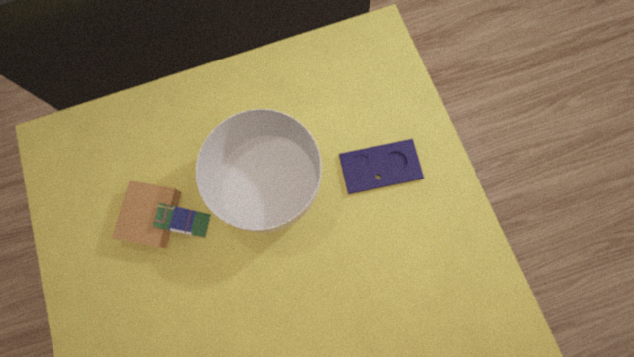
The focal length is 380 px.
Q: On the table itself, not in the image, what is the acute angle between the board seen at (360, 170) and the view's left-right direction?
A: 12 degrees
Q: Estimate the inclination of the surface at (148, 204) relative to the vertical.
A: 90 degrees
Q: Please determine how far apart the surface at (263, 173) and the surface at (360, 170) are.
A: 210 mm
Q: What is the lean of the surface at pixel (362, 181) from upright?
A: 90 degrees
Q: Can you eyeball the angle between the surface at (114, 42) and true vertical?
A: 0 degrees
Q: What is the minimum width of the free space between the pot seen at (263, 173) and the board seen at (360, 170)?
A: 53 mm
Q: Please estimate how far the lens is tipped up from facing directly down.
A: 14 degrees
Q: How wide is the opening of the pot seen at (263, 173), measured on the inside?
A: 232 mm
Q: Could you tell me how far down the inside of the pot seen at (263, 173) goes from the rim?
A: 116 mm
